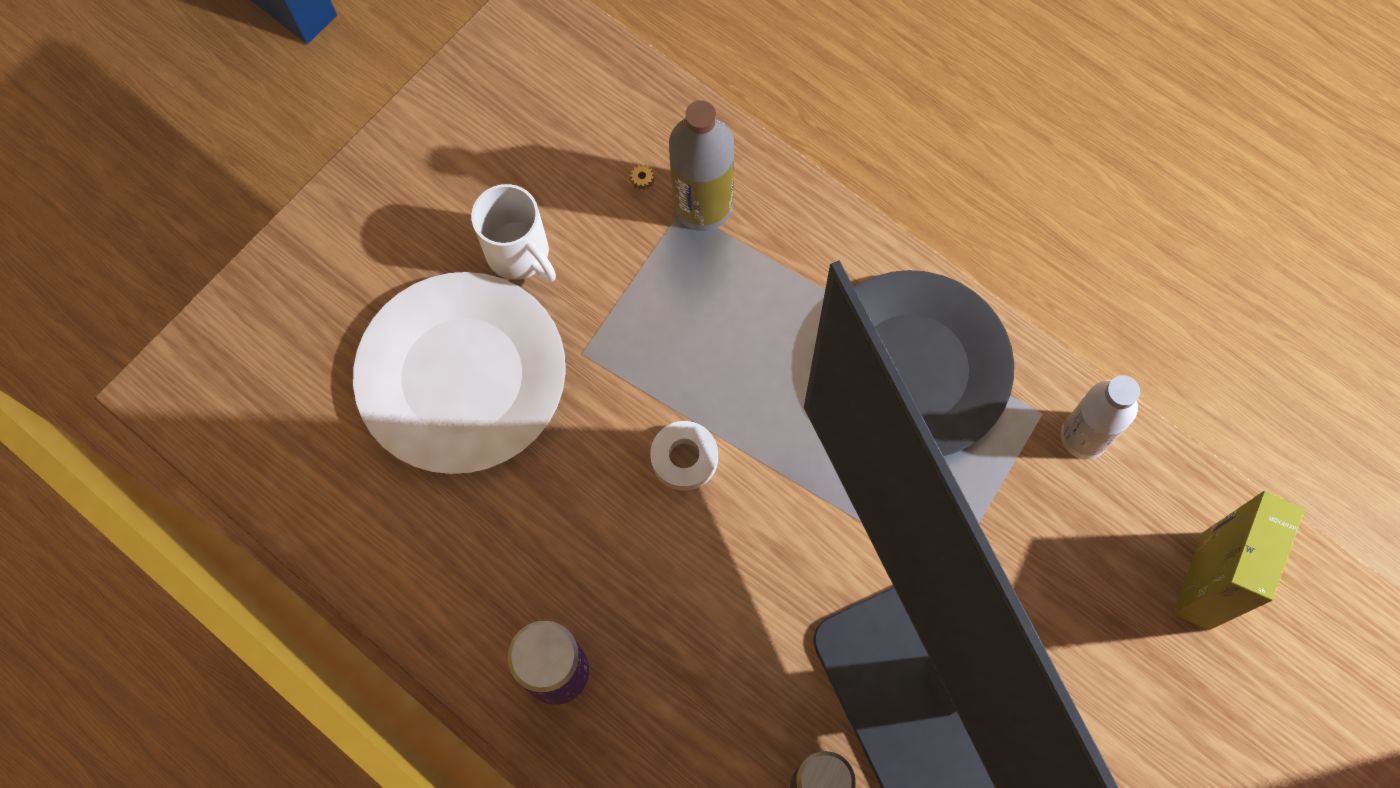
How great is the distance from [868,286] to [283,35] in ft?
4.41

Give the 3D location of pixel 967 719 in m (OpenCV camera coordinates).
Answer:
(0.240, 0.291, 1.302)

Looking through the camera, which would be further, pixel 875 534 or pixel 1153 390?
pixel 1153 390

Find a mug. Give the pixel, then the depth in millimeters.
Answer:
(509, 223), 1610 millimeters

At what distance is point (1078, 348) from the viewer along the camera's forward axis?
2.26m

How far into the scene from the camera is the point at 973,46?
2.43 m

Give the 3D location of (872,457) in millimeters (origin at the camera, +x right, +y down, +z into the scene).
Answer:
(145, 53, 1222)

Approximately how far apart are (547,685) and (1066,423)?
1.957 feet

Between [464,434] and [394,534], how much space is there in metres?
0.13

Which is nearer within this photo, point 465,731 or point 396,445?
point 396,445

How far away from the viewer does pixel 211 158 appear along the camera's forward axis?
7.820ft

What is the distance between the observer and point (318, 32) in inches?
96.25

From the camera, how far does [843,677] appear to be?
1447 mm

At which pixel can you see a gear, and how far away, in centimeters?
(642, 182), 161.5 centimeters

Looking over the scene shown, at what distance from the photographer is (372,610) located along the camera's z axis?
148.5 centimetres

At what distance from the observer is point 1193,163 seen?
2.36 metres

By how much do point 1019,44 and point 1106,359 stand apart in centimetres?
56.5

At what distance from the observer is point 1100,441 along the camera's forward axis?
1458 mm

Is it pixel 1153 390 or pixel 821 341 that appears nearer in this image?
pixel 821 341
